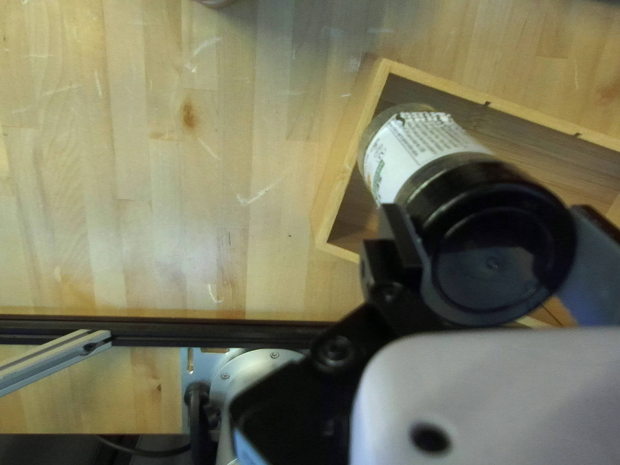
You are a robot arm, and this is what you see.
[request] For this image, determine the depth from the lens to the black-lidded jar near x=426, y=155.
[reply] About 17 cm.
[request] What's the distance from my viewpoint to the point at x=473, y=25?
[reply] About 35 cm.
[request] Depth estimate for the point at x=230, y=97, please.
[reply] About 36 cm.
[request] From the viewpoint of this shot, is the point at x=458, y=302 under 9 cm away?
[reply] No.
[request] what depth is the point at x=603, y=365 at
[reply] About 8 cm.
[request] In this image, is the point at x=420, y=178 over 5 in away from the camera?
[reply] Yes.
